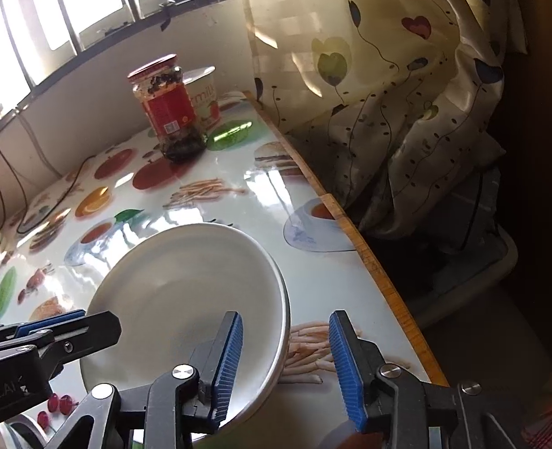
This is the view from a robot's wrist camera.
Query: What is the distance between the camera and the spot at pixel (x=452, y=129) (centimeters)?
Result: ~30.3cm
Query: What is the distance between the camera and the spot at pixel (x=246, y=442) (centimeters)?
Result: ~11.1cm
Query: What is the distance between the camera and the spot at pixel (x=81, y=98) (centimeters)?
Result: ~42.7cm
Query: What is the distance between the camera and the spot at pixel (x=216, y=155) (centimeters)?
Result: ~32.5cm
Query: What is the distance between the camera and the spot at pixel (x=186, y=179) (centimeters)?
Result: ~30.3cm
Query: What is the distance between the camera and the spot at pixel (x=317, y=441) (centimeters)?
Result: ~10.5cm
